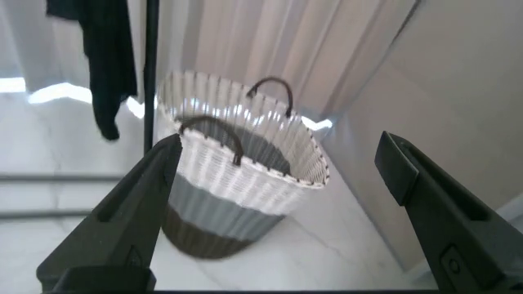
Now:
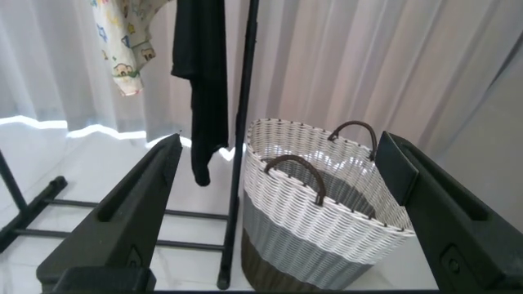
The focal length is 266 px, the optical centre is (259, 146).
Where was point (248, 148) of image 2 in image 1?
[160, 106]
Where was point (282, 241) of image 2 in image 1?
[201, 201]
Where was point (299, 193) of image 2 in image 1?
[216, 155]
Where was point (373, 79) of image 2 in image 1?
[291, 32]
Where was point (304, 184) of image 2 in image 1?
[221, 145]
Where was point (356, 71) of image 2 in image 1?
[276, 22]
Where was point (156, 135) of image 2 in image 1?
[40, 87]
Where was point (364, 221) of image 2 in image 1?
[278, 178]
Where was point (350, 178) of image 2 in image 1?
[267, 133]
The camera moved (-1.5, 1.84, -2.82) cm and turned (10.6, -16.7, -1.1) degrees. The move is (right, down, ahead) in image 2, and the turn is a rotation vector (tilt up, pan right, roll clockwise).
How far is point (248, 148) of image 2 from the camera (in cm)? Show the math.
Same point in image 1: (160, 106)
Lens distortion: small
Without the rotation = (160, 106) rotated by (-10.6, 16.7, 1.1) degrees = (243, 156)
Disparity in y = 156 − 148 = 8 px, too small to triangulate
Estimated depth ≈ 66.8 cm
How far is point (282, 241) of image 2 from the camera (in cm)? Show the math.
Same point in image 1: (201, 201)
Lens distortion: small
Without the rotation = (201, 201) rotated by (-10.6, 16.7, 1.1) degrees = (277, 253)
Disparity in y = 253 − 241 = 12 px
Pixels from centre = 253 − 146 = 107 px
Depth = (focal length × move down − pixels from centre × move ahead) / disparity = (266 × 1.84 − 107 × (-2.82)) / 12 = (489.44 − (-301.74)) / 12 = 791.18 / 12 = 65.9 cm
